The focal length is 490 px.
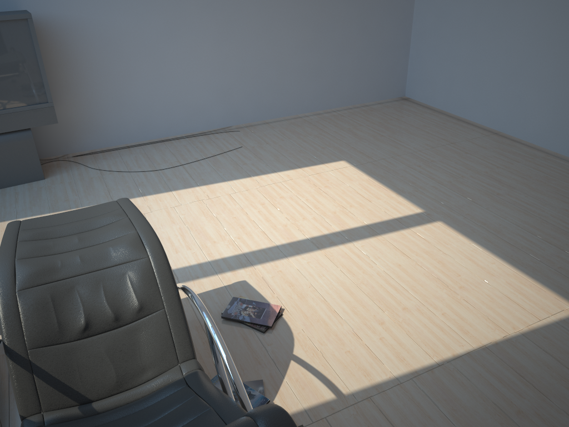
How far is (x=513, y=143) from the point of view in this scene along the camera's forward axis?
5.28m

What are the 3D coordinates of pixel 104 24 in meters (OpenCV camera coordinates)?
(-1.74, -1.82, 4.76)

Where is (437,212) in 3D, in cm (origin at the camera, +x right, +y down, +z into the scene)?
(123, -1, 397)

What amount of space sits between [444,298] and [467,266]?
1.38ft

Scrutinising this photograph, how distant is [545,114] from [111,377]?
4725 millimetres

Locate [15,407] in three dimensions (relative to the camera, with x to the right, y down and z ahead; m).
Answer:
(-1.29, 0.93, 2.36)

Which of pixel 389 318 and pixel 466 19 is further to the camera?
pixel 466 19

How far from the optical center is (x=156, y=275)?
222cm

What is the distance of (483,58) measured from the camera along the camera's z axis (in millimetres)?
5465

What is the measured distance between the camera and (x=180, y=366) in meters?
2.09

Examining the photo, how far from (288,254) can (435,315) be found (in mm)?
1084

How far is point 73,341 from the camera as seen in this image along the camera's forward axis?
2039 millimetres

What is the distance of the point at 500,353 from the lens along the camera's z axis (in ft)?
8.56

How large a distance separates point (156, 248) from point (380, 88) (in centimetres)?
499

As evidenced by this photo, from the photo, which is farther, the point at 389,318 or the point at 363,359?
the point at 389,318

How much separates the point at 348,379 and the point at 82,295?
1332 mm

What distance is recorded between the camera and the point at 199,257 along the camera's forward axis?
11.3 feet

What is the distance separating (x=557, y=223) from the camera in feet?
12.4

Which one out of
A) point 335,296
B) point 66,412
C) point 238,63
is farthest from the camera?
point 238,63

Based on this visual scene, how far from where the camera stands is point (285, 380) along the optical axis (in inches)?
97.4

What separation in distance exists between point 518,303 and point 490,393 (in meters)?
0.78

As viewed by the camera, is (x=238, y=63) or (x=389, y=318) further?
(x=238, y=63)

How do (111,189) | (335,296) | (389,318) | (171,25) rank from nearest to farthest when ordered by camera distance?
(389,318) < (335,296) < (111,189) < (171,25)
